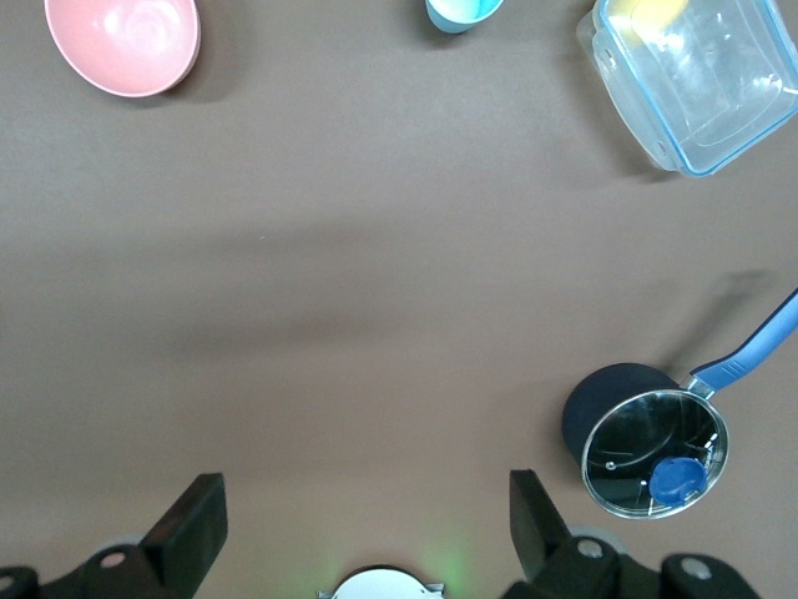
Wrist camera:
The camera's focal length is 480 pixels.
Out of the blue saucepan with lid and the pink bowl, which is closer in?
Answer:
The pink bowl
